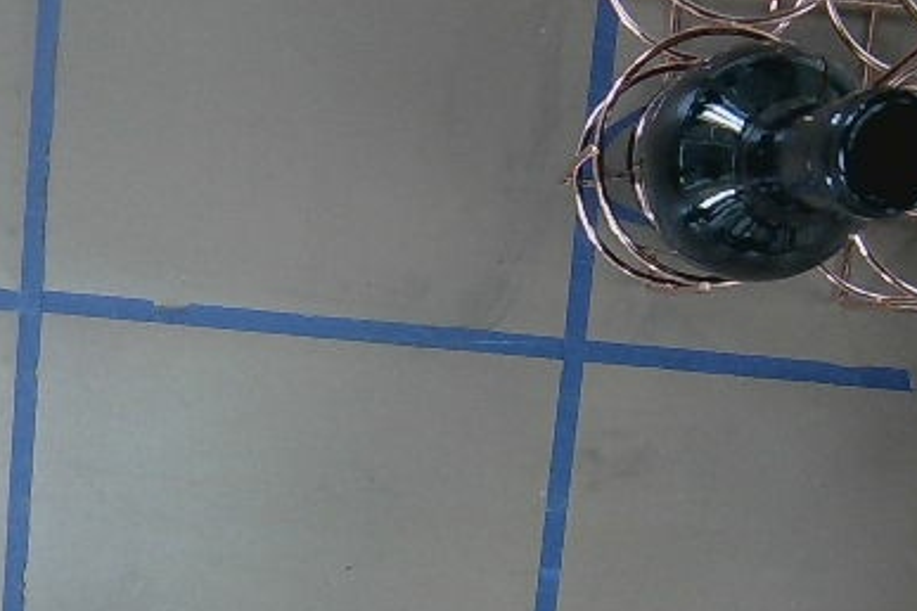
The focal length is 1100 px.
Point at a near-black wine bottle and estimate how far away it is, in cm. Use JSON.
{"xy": [764, 157], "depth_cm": 29.4}
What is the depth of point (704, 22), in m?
0.478
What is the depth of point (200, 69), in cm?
48.1
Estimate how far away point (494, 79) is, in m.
0.482
